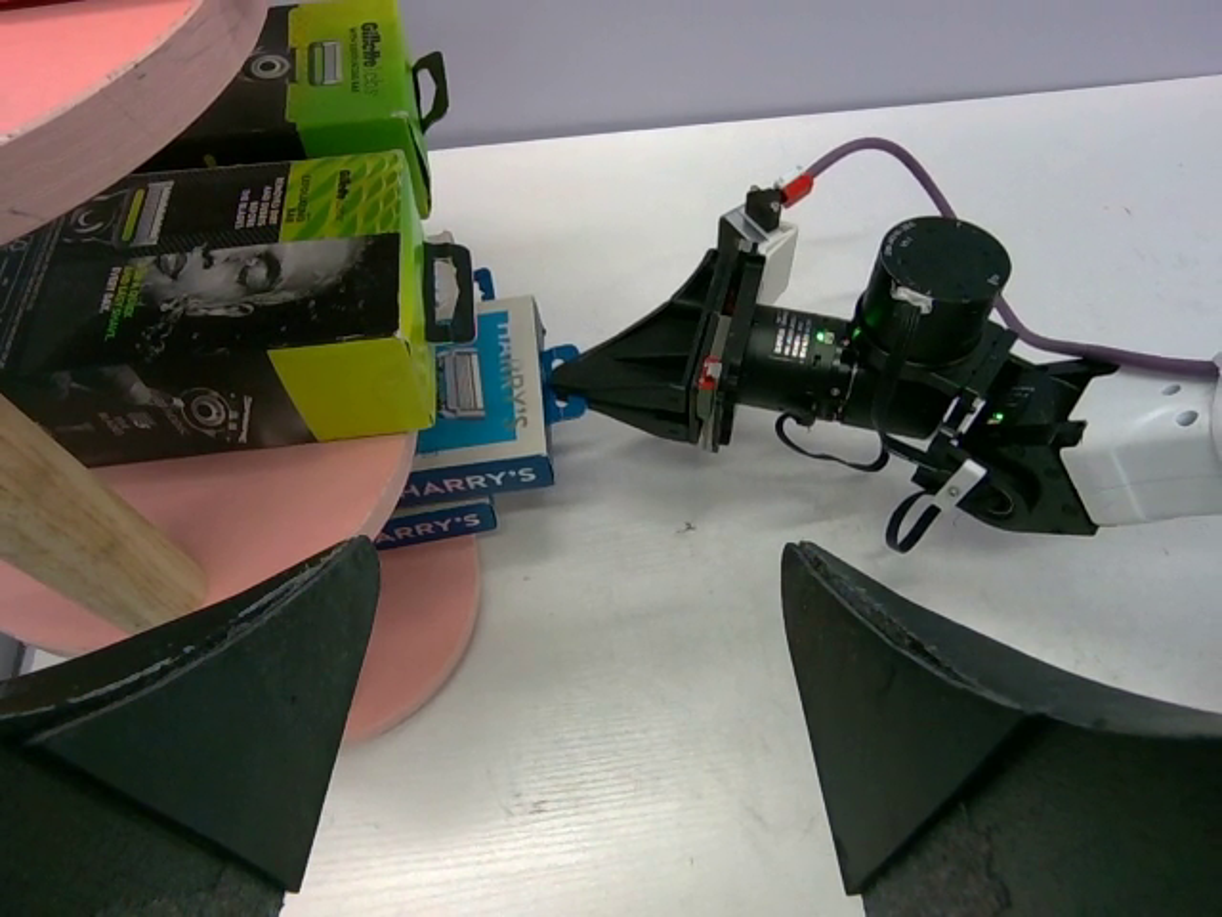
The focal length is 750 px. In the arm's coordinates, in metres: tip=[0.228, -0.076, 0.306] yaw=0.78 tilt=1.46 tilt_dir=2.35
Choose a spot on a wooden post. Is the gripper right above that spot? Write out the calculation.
Wooden post: pixel (69, 533)
Where the gripper would land: (597, 800)
Gap right in the picture ~ -0.134 m
Gap up in the picture ~ 0.020 m
Picture right, in the arm's axes = (cos(yaw), sin(yaw)) = (cos(0.78), sin(0.78)) = (0.711, 0.703)
Picture up, in the arm's axes = (-sin(yaw), cos(yaw)) = (-0.703, 0.711)
Move = gap right * picture right + gap up * picture up = -0.134 * (0.711, 0.703) + 0.020 * (-0.703, 0.711) = (-0.109, -0.080) m
Target = tip + move = (0.228, -0.076) + (-0.109, -0.080) = (0.119, -0.156) m
Distance to move = sqrt((-0.109)**2 + (-0.080)**2) = 0.135 m
Lined up (within 0.02 m)? 0.135 >= 0.02, so no
